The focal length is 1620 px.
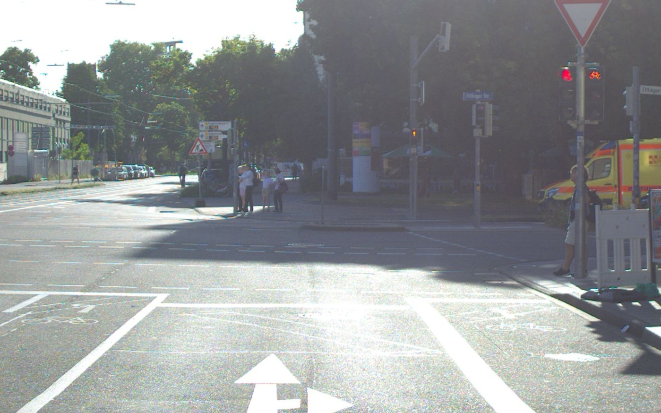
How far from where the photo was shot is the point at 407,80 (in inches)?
2495

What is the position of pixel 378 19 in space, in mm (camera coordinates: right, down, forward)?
(1864, -7280, 63317)

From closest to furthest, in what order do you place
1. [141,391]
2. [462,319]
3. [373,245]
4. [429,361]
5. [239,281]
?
1. [141,391]
2. [429,361]
3. [462,319]
4. [239,281]
5. [373,245]

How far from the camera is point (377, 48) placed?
203 ft

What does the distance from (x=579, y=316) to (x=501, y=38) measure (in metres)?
41.4

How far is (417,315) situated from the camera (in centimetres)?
1791

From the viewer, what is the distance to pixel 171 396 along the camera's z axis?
11.2 m

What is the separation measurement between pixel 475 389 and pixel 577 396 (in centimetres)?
76

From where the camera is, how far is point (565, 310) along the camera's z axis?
19.1 meters

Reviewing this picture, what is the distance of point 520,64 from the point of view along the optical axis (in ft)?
191

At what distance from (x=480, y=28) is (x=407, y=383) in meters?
47.1

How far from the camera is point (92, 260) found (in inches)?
1053

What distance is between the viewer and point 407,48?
201 feet

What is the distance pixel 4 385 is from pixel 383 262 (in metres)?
17.4

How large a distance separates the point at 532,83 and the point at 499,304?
39.2 m

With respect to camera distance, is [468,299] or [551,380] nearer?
[551,380]

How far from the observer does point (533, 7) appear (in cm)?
5826

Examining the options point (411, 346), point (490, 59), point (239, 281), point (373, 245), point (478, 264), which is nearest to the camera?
point (411, 346)

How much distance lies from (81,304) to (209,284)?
13.4 ft

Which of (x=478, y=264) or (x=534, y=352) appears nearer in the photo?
(x=534, y=352)

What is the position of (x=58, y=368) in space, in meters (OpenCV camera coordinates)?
(-2.08, 1.24, 12.39)

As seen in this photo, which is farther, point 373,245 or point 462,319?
point 373,245

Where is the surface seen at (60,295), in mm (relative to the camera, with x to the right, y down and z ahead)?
(-3292, 1077, 19716)
